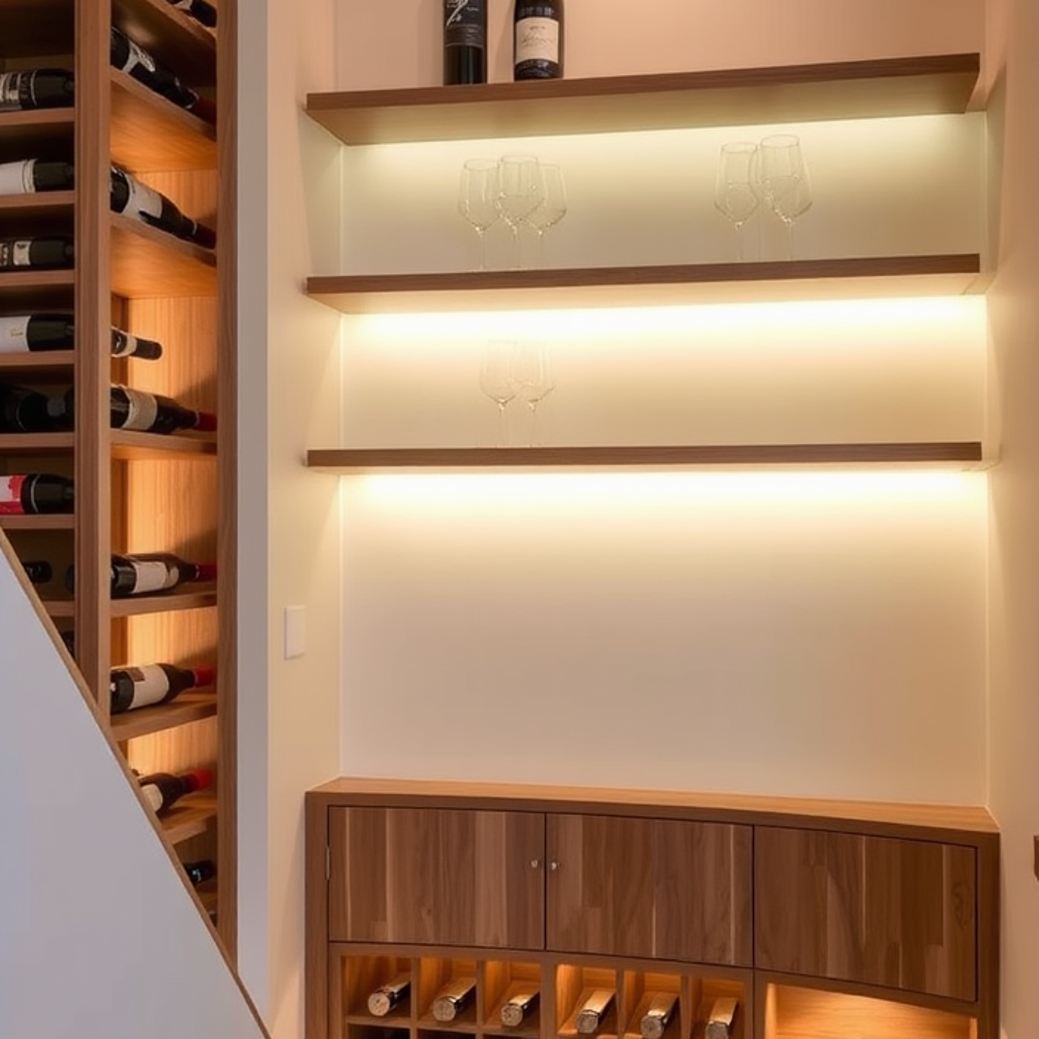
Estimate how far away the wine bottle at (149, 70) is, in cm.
233.1
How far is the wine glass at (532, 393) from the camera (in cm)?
249.2
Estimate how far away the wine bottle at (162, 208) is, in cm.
232.4
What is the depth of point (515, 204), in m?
2.469
